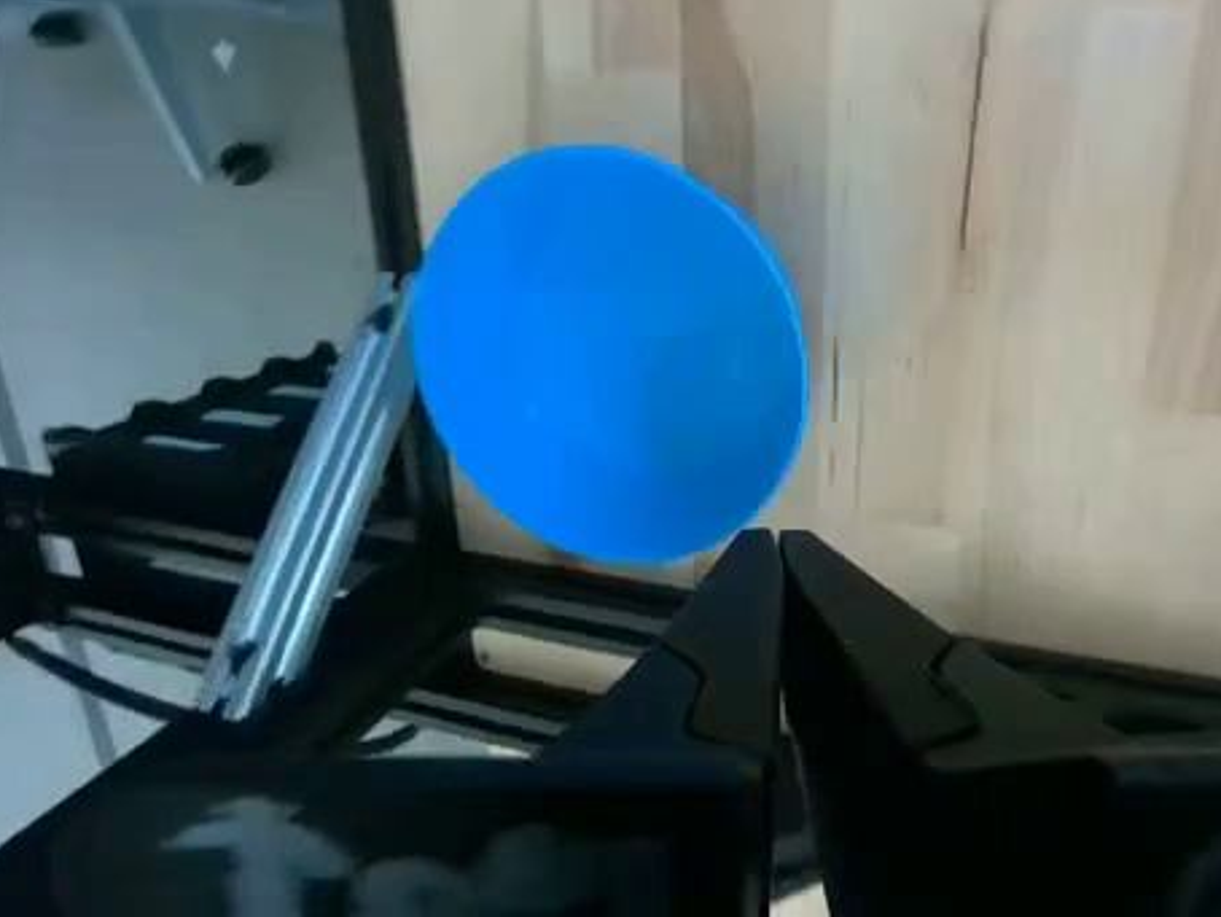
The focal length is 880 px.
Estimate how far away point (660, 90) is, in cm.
25.8
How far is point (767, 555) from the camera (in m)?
0.098
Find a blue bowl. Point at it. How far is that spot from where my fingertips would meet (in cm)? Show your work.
Where the fingertips would meet: pixel (795, 576), depth ≈ 10.9 cm
Blue bowl: pixel (603, 315), depth ≈ 27.0 cm
Forward = object depth - fingertip depth = 27.0 - 10.9 = 16.1 cm
Right of the fingertips ≈ -4.3 cm
Down from the fingertips ≈ -5.3 cm
Total distance = √(forward² + right² + down²) = √(16.1² + (-4.3)² + (-5.3)²) = 17.5 cm
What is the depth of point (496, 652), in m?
0.350
